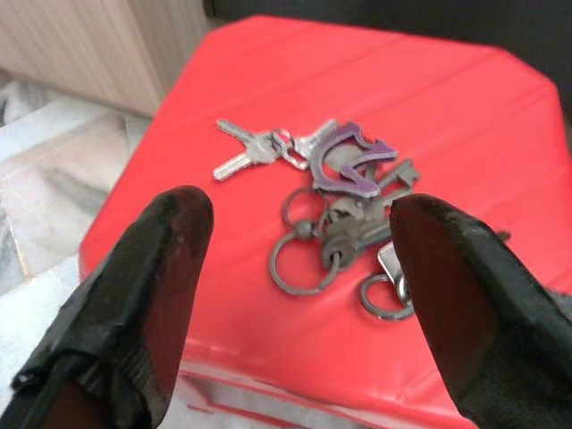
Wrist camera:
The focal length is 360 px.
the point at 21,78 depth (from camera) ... 84.2 cm
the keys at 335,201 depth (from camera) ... 18.7 cm
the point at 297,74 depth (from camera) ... 25.0 cm
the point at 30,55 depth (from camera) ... 74.5 cm
